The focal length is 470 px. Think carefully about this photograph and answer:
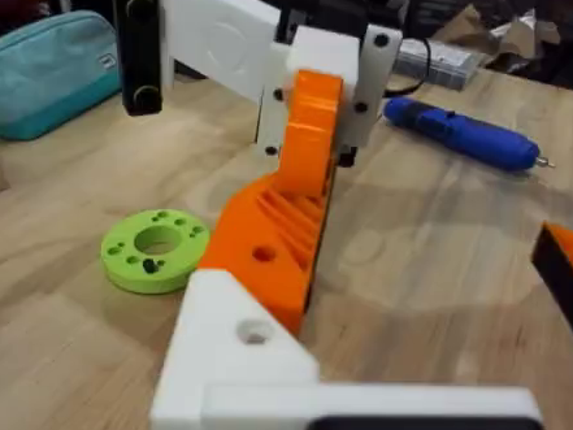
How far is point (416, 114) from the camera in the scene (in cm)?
61.6

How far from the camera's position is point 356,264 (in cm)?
42.2

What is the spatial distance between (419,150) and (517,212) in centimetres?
15.1

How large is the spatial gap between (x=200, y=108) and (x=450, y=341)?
1.468 feet

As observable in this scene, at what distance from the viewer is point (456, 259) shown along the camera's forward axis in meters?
0.437

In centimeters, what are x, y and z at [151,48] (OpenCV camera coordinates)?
(-9.4, -11.6, 33.8)

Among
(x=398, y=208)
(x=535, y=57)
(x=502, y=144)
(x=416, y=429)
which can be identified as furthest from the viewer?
(x=535, y=57)

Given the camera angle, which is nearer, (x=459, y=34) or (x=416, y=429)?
(x=416, y=429)

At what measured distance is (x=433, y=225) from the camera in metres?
0.476

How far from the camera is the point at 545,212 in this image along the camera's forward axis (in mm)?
508

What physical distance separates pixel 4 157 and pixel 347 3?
430mm

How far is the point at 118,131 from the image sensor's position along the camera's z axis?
22.98 inches

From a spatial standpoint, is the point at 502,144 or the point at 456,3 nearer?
the point at 502,144

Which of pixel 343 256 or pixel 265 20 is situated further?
pixel 343 256

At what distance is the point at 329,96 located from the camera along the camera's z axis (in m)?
0.193

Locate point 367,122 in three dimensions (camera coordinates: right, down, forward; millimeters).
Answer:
(47, -53, 272)

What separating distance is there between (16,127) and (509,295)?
534mm

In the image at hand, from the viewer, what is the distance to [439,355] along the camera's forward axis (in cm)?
34.7

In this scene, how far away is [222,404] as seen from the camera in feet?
0.292

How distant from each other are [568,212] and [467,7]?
1146mm

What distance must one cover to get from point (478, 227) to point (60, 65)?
20.29 inches

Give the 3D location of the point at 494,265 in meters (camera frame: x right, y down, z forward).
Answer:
(0.195, 0.047, 0.432)

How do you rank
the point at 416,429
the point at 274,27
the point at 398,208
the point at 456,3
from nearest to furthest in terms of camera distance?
the point at 416,429 < the point at 274,27 < the point at 398,208 < the point at 456,3
